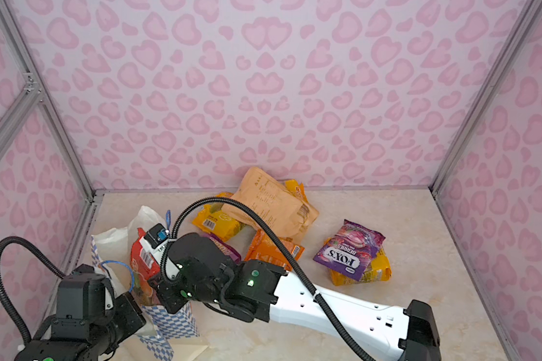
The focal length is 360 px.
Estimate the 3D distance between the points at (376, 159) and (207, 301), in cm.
84.5
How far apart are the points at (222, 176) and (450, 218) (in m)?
0.77
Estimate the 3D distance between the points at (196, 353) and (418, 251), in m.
0.70
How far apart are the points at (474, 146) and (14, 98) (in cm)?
125.0
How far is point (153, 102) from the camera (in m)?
1.01
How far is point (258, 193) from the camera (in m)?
1.07
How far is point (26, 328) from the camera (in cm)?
48.8
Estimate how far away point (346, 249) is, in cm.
98.4
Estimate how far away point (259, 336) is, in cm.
91.1
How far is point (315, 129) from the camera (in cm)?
109.5
